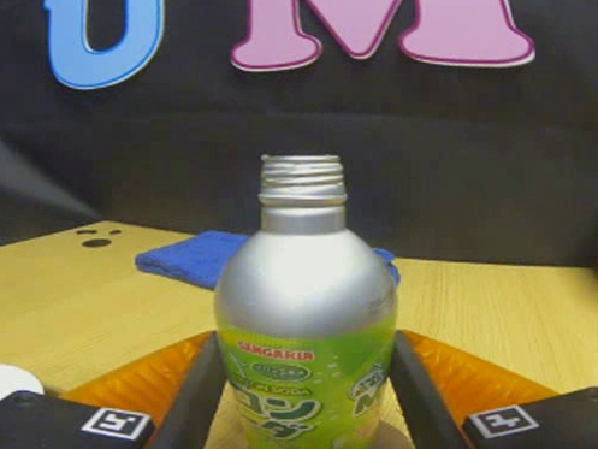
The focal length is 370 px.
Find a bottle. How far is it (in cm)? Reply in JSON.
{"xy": [307, 287], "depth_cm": 10.7}
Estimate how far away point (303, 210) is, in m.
0.116
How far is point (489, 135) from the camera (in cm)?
39.0
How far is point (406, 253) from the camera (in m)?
0.509
